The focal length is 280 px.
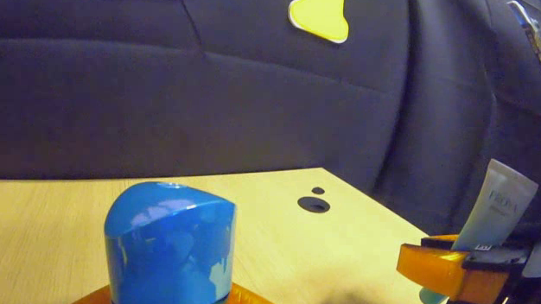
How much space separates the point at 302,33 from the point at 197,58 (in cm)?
17.8

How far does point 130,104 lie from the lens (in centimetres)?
32.1

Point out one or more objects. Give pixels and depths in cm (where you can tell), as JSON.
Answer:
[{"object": "black cloth wall", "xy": [138, 96], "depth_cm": 32.0}, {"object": "blue bottle", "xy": [168, 286], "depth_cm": 8.5}, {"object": "white tube", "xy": [497, 208]}, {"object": "wooden table", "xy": [35, 225], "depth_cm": 23.7}]

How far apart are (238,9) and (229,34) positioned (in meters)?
0.04

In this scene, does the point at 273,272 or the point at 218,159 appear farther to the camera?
the point at 218,159

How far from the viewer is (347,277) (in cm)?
30.7

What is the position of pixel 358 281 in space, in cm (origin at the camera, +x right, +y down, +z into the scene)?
(12.5, 17.6, 30.5)

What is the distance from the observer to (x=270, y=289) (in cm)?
26.8

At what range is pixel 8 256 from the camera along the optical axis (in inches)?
7.00

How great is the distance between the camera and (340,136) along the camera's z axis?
1.847 feet

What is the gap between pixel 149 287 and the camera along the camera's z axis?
0.271 feet

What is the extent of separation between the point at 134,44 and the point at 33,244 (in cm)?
30.4

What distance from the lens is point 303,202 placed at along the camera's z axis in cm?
44.9

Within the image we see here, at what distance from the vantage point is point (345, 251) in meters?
0.35

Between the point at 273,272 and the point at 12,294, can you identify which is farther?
the point at 273,272

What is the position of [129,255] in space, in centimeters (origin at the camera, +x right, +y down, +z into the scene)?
(-4.6, 4.2, 8.0)

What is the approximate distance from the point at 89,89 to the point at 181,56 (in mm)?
128

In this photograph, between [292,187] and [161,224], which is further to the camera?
[292,187]
